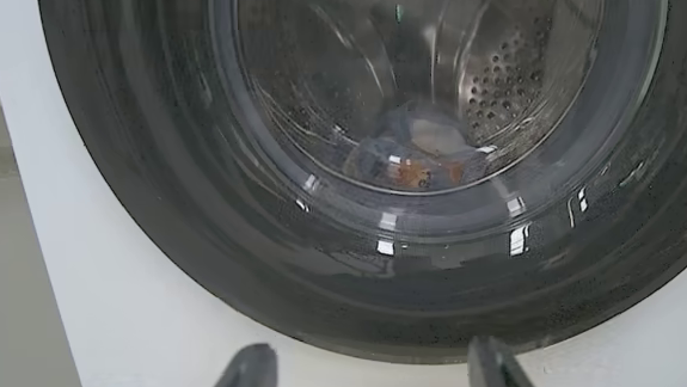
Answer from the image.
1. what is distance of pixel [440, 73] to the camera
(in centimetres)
about 41.8 centimeters
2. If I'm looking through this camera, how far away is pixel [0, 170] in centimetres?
about 114.2 centimeters
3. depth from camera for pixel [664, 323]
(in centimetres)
about 48.1 centimeters
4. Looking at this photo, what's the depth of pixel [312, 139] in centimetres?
about 43.9 centimeters
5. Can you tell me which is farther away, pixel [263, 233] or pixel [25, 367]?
pixel [25, 367]
